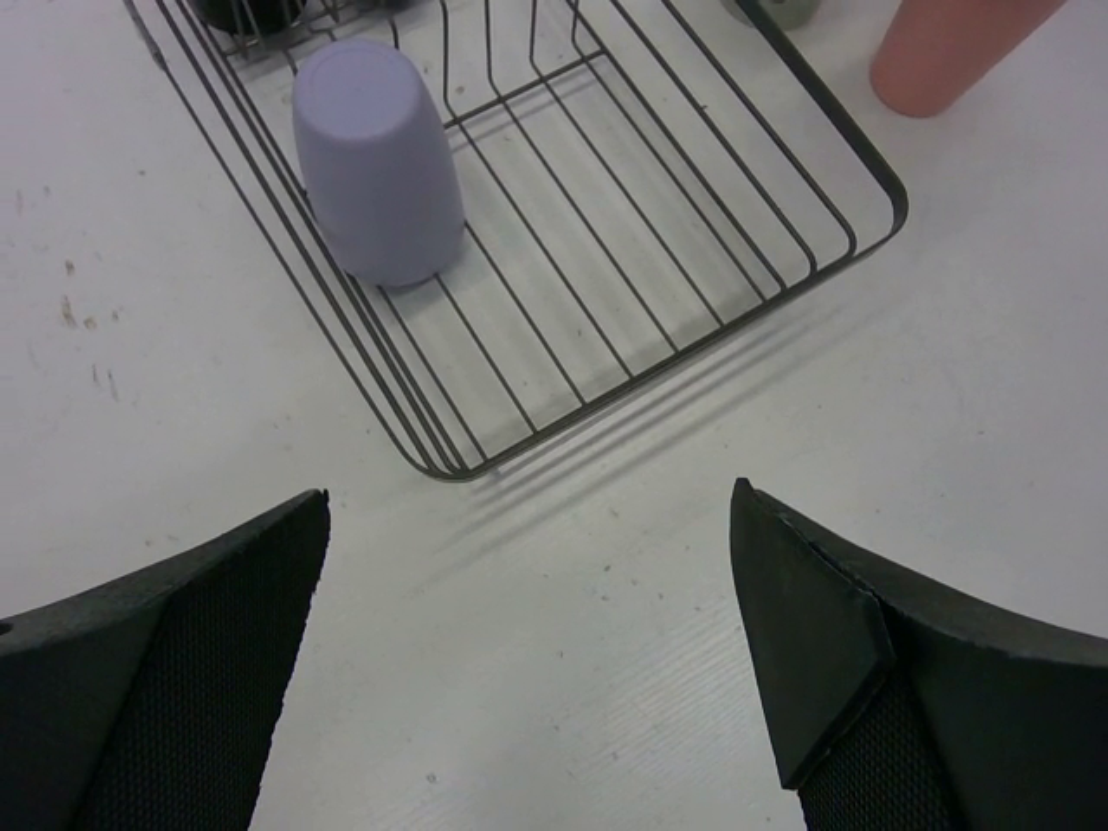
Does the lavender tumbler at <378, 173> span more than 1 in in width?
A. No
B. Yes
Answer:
B
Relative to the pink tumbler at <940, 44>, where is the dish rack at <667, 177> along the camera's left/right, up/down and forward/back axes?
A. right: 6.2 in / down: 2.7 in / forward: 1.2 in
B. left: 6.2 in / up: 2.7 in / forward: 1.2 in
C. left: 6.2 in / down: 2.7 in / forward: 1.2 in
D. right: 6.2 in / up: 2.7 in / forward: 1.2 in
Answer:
C
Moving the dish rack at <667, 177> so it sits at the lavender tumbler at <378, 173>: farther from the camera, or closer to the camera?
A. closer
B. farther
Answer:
A
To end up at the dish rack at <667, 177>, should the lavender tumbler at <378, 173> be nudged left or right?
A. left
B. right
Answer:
B
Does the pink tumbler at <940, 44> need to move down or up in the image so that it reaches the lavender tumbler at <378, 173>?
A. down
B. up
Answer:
A
